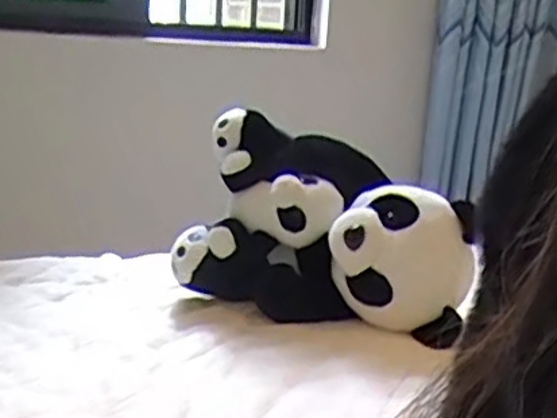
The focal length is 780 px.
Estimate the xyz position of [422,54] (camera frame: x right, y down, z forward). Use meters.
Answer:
(0.448, -0.480, 2.414)

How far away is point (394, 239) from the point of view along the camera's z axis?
1145mm

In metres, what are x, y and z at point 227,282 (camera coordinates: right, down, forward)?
(-0.079, 0.114, 1.219)

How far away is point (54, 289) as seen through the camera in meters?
1.326

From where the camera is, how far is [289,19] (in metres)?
2.276

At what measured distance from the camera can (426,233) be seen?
1.161 metres

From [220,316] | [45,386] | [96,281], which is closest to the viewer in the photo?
[45,386]

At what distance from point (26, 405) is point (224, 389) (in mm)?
237

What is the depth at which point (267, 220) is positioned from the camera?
1.217 meters

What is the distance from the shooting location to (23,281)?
135.4cm

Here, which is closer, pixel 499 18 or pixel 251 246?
pixel 251 246

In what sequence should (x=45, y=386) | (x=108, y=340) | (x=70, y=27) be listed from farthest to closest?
(x=70, y=27) → (x=108, y=340) → (x=45, y=386)

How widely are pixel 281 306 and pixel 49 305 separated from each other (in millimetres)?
367

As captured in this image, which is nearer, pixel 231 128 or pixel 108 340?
pixel 108 340

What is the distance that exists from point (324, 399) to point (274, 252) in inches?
11.75

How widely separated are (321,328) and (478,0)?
58.52 inches

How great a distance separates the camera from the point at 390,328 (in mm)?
1192

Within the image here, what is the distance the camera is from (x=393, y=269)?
114.7cm

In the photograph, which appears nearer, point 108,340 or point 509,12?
point 108,340

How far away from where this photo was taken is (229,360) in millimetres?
1080

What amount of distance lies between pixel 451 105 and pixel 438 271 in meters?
1.347

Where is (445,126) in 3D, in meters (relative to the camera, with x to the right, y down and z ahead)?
(0.524, -0.260, 2.432)

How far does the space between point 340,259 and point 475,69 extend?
1443 millimetres
